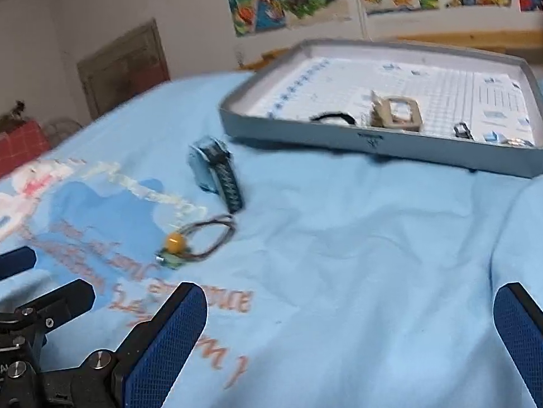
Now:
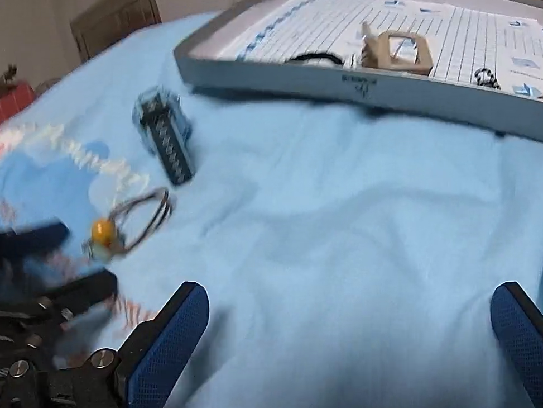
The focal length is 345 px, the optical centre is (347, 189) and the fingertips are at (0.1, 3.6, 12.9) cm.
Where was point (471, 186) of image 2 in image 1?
[451, 205]
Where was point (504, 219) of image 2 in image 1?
[472, 226]
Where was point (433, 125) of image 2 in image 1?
[424, 166]
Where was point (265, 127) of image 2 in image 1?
[298, 170]
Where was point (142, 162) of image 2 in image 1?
[197, 196]
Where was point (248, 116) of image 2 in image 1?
[283, 162]
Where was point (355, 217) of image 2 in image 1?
[373, 228]
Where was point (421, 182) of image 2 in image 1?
[417, 205]
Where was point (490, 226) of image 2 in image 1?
[464, 232]
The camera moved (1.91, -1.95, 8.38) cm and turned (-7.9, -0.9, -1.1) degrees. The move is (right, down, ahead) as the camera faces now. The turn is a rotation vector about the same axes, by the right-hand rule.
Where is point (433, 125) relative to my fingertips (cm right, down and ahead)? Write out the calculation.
In image 1: (424, 166)
Lens distortion: small
Corrected for the turn = (424, 166) rotated by (7.9, 0.9, 1.1) degrees = (432, 119)
Shift in y = 119 - 125 = -6 px, too small to triangulate
Depth ≈ 21.6 cm
Right of the camera ≈ 5.6 cm
Down from the camera ≈ -4.1 cm
Offset = (right, down, depth) - fingertips = (5.6, -4.1, 21.6) - (0.1, 3.6, 12.9) = (5.5, -7.7, 8.7) cm
Between the fingers? no
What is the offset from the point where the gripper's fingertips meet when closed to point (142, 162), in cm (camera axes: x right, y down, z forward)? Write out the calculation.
In image 1: (197, 196)
Lens distortion: too large to triangulate
Depth ≈ 24.3 cm
Right of the camera ≈ -16.6 cm
Down from the camera ≈ -2.1 cm
Offset = (right, down, depth) - fingertips = (-16.6, -2.1, 24.3) - (0.1, 3.6, 12.9) = (-16.7, -5.7, 11.4) cm
Between the fingers? no
